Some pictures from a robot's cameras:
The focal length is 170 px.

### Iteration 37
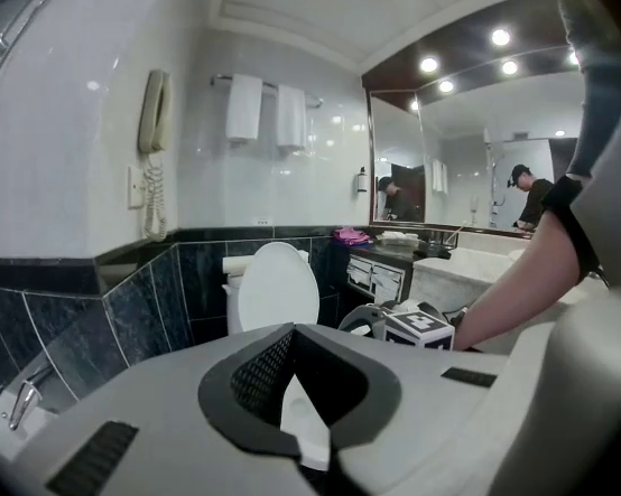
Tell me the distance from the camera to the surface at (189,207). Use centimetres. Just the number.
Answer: 63.8
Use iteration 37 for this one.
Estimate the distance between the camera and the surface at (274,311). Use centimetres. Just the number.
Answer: 67.8
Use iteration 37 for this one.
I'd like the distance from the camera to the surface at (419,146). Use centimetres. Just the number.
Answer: 101.4

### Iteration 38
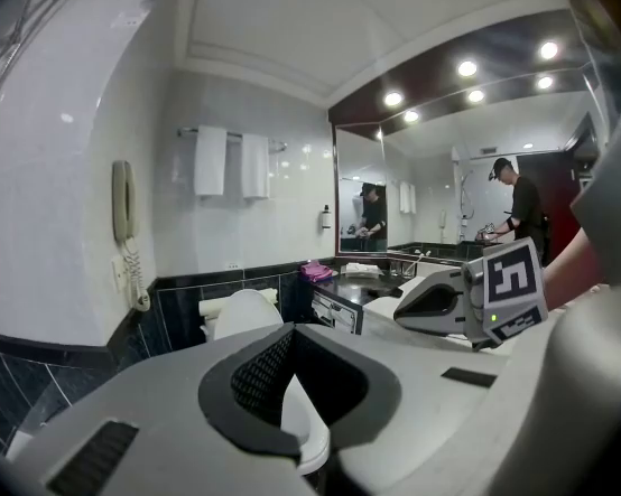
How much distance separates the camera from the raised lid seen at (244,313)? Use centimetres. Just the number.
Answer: 73.9
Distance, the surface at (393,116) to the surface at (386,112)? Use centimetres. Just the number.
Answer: 5.7

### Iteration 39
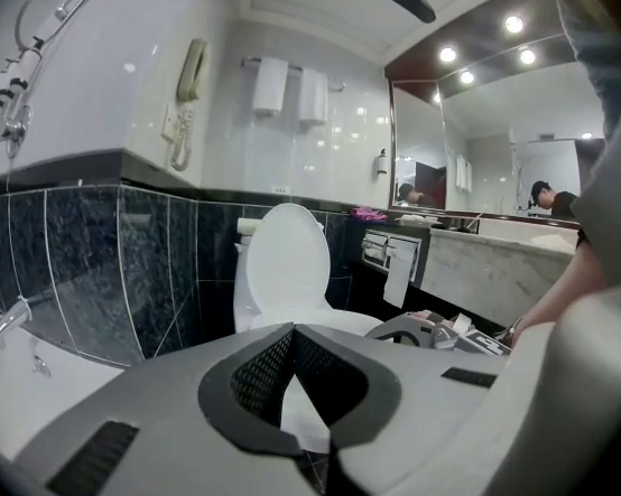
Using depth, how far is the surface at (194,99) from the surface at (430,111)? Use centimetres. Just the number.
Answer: 175.9
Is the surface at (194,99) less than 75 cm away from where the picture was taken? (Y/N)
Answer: Y

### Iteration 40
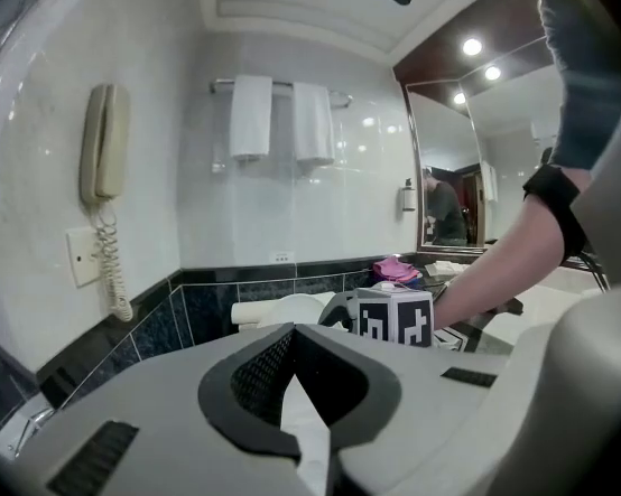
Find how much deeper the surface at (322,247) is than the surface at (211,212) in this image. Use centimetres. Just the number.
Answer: 16.0
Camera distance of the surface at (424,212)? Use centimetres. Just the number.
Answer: 86.2
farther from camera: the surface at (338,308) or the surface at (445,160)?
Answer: surface at (445,160)

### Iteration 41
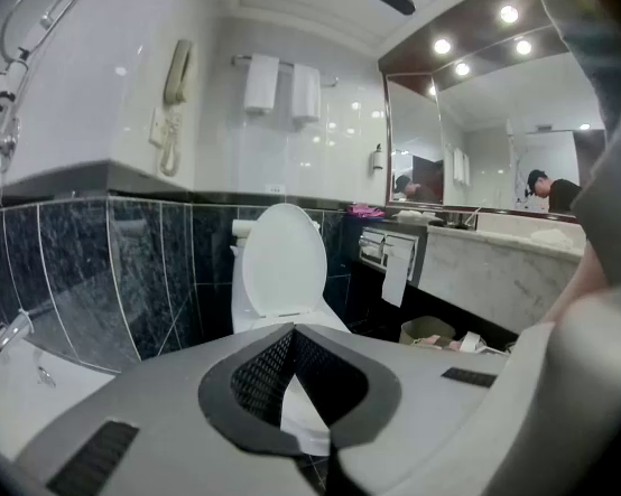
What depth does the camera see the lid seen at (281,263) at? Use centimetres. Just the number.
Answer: 68.2
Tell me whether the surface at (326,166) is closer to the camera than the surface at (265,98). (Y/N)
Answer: N
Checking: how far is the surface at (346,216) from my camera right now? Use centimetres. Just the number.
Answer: 98.6
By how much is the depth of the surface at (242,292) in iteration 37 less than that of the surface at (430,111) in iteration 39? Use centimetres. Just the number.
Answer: 46.8
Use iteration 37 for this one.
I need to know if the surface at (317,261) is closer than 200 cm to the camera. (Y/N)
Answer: Y
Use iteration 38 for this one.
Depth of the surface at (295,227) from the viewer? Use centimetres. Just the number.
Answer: 108.7
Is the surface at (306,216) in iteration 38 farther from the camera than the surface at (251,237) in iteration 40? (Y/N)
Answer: Y
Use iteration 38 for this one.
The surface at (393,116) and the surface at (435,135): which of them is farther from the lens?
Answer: surface at (435,135)
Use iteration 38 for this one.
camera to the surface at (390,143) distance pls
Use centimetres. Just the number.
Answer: 130.7
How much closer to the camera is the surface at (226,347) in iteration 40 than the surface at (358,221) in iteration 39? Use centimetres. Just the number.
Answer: 83.5
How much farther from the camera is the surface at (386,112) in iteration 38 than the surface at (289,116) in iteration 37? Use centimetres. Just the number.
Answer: 32.7
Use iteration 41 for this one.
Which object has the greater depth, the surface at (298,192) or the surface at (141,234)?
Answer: surface at (298,192)
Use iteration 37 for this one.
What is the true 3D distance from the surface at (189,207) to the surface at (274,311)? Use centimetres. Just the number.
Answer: 59.4
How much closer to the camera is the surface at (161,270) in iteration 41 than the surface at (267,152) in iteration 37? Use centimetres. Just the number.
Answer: 36.2
